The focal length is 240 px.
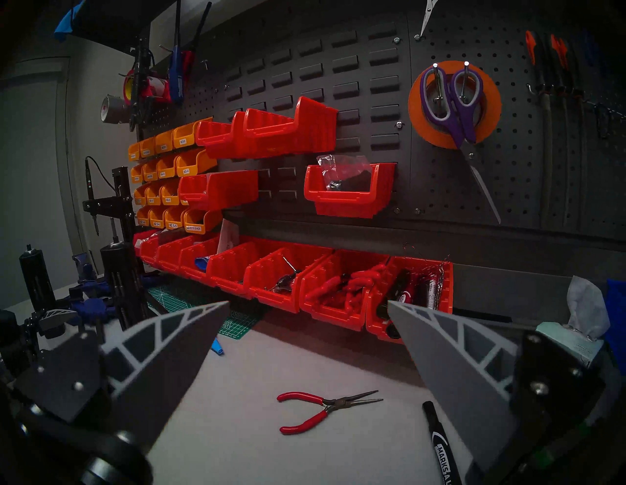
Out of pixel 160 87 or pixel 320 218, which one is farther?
pixel 160 87

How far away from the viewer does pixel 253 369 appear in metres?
0.379

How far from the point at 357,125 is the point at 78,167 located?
2.291 meters

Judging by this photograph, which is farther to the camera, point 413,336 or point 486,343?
point 413,336

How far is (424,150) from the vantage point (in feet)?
1.278

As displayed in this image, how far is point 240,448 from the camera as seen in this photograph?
0.813ft

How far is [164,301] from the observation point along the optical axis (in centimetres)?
60.4

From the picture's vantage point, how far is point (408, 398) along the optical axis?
0.311m

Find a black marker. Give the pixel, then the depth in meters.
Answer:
(441, 443), 0.222 meters

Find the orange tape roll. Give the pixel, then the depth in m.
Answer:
[490,102], 0.245 m

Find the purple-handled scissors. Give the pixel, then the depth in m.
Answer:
[450,109], 0.261 m

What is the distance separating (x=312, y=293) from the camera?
35.6 centimetres

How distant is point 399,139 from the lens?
15.95 inches

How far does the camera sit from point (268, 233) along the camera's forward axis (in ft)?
1.977

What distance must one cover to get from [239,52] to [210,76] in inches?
4.38

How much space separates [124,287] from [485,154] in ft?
2.246

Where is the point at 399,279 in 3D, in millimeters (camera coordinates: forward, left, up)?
(382, -148, -63)

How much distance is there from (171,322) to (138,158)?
0.855 meters

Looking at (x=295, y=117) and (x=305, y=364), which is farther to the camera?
(x=305, y=364)

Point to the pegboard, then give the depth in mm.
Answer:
(527, 176), 318 mm

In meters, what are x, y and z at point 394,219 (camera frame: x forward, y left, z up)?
(0.446, -0.162, 0.040)
